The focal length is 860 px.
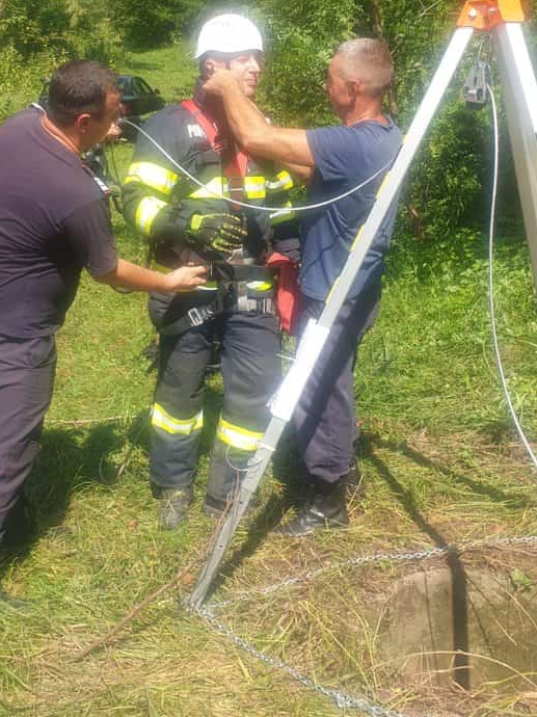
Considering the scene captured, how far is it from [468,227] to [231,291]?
420 centimetres

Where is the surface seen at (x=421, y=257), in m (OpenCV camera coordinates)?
(1.18, -0.79, 6.79)

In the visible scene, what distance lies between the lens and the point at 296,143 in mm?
3001

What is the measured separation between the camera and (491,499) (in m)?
3.98

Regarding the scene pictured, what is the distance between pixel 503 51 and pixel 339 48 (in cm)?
66

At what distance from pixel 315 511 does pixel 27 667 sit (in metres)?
1.35

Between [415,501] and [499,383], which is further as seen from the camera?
[499,383]

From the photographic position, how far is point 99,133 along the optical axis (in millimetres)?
3001

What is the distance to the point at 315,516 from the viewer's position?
3766 millimetres

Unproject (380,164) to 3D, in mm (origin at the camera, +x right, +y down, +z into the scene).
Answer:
(417, -720, 3197)

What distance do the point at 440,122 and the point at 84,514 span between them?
444 centimetres

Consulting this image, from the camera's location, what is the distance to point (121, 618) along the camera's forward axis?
320 centimetres

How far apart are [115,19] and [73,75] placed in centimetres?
3053

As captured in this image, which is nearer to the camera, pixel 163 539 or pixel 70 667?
pixel 70 667

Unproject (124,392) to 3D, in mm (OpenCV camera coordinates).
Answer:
(-880, 203, 5262)

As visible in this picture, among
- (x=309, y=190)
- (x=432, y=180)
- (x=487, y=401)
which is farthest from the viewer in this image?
(x=432, y=180)

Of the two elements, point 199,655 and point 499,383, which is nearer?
point 199,655

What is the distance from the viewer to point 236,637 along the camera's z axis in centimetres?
308

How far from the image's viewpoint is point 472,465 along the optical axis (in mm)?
4246

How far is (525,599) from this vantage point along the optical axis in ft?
11.5

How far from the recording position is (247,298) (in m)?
3.60

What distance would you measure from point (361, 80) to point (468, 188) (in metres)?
4.11

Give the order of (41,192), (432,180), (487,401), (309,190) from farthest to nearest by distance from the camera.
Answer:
1. (432,180)
2. (487,401)
3. (309,190)
4. (41,192)
